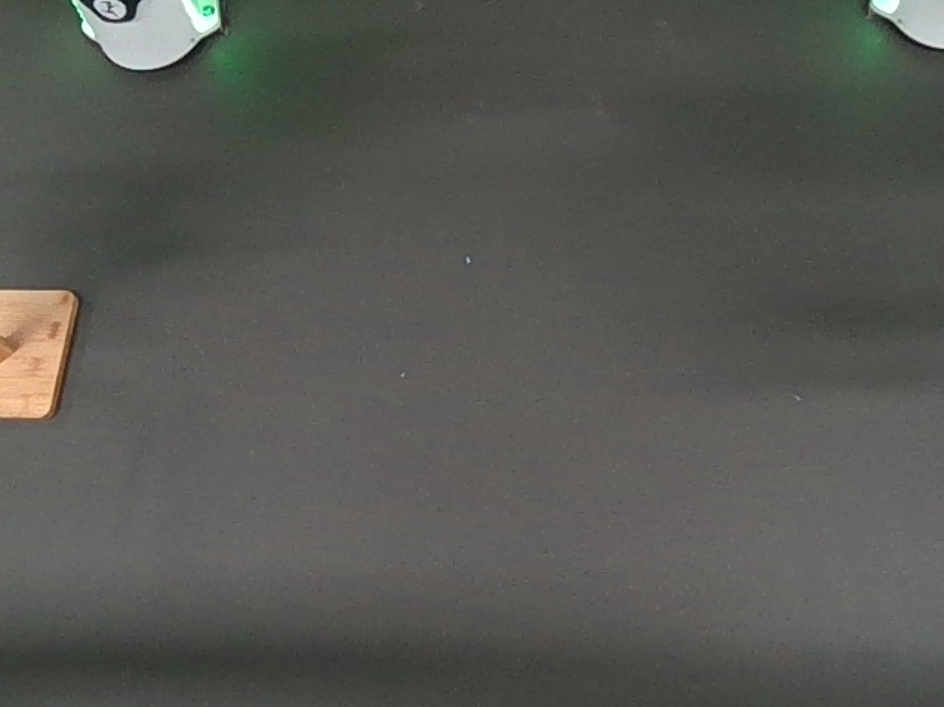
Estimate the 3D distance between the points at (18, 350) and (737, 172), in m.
0.88
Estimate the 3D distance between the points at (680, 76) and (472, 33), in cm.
27.6
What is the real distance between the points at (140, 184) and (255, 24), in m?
0.27
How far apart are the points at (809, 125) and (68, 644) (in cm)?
103.1
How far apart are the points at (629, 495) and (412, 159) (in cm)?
49.5
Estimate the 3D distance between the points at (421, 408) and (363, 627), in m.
0.24
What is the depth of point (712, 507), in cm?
103.7
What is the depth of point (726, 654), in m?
0.99
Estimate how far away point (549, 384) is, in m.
1.10
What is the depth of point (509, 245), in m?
1.16
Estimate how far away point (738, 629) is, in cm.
99.4
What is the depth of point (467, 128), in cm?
121.3
